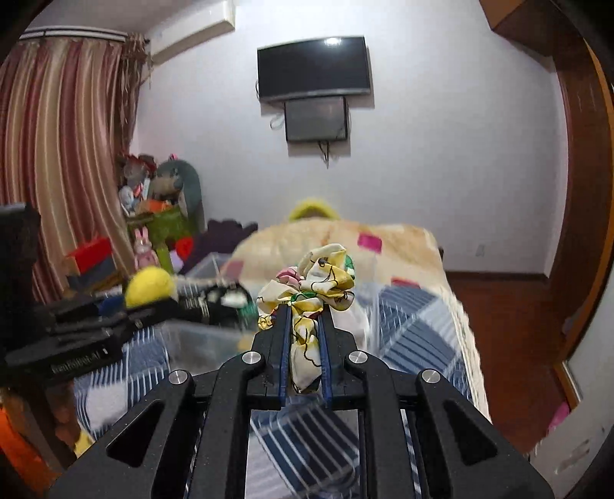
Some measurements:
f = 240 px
- Check whether the camera can see a floral scrunchie. (Y/N)
- Y.
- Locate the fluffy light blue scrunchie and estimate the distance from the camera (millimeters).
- I don't see a fluffy light blue scrunchie.
